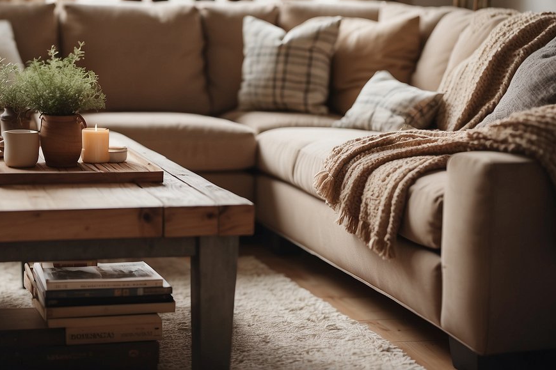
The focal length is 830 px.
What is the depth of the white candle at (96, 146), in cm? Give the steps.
Opposite edges: (95, 125), (95, 163)
True size ≈ 9.8 cm
Apparent size = 163 − 125 = 38 px
Depth = focal length × true size ÷ apparent size = 830 × 9.8 ÷ 38 = 214.1 cm
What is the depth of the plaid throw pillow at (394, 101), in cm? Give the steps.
Opposite edges: (336, 122), (433, 121)
True size ≈ 35.1 cm
Apparent size = √((433 − 336)² + (122 − 121)²) = 97 px
Depth = focal length × true size ÷ apparent size = 830 × 35.1 ÷ 97 = 300.3 cm
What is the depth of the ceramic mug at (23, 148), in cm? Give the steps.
Opposite edges: (21, 129), (21, 168)
True size ≈ 9.5 cm
Apparent size = 168 − 129 = 39 px
Depth = focal length × true size ÷ apparent size = 830 × 9.5 ÷ 39 = 202.2 cm
